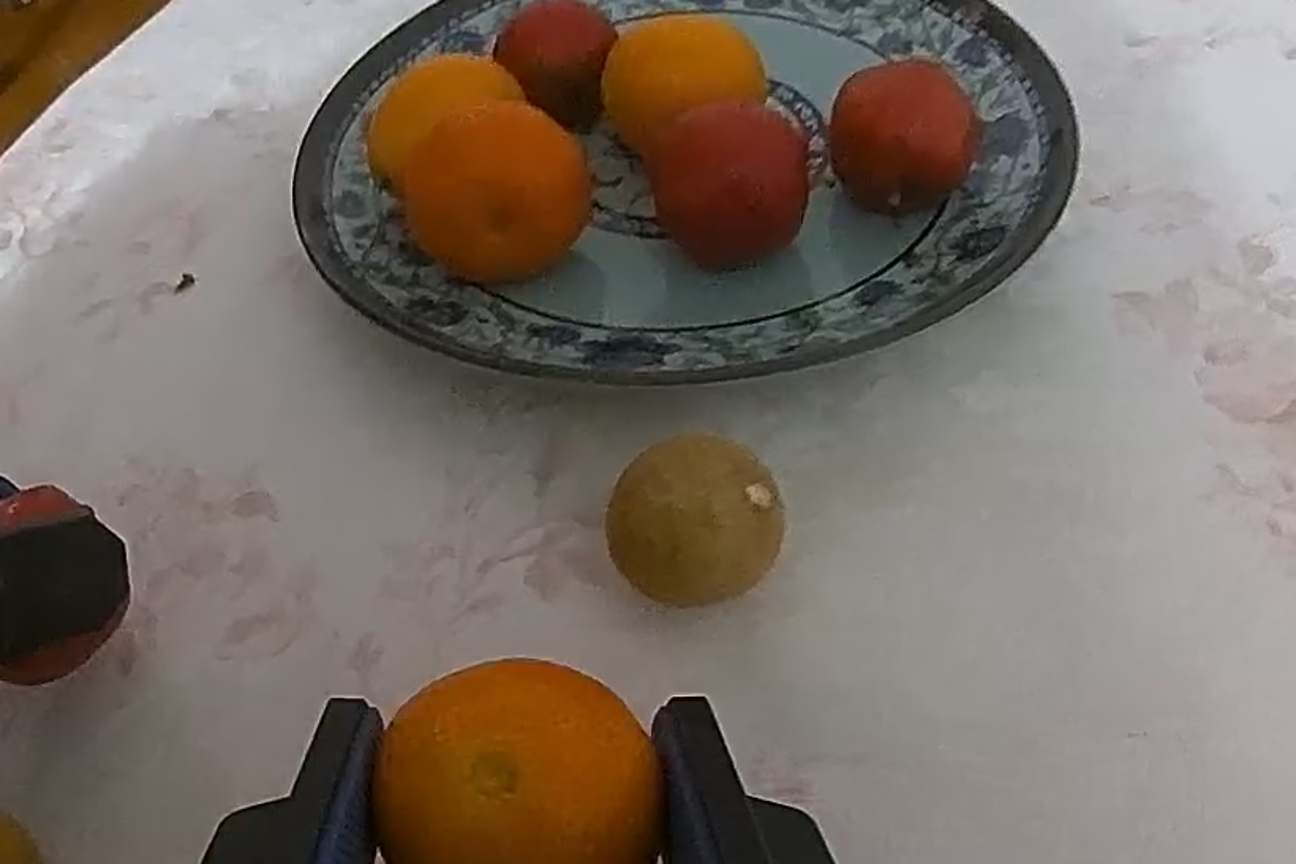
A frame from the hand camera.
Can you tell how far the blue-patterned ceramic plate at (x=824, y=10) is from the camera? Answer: 9.2 inches.
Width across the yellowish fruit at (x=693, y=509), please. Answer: 1.0 inches.
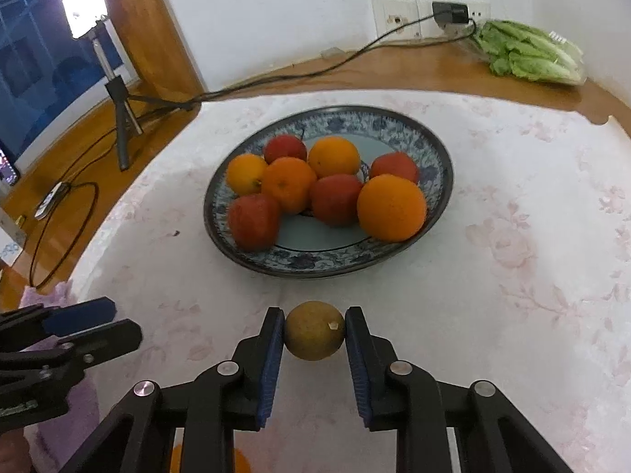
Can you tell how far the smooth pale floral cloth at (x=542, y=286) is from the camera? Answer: 4.7 inches.
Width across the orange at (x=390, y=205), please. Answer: 1.4 inches.
